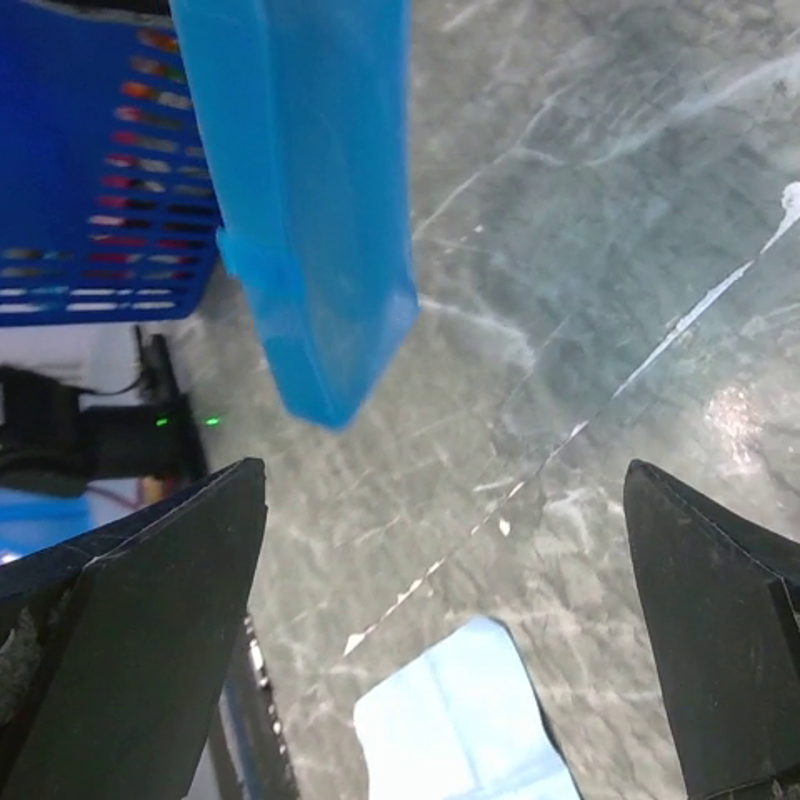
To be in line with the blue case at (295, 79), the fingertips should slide 2.6 cm to the left.
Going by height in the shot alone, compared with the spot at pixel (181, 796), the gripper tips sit higher.
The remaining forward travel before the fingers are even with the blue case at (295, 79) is 3.9 cm.
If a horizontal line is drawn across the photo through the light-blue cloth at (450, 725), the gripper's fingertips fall above it.
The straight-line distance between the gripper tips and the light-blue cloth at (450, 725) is 19.6 cm.
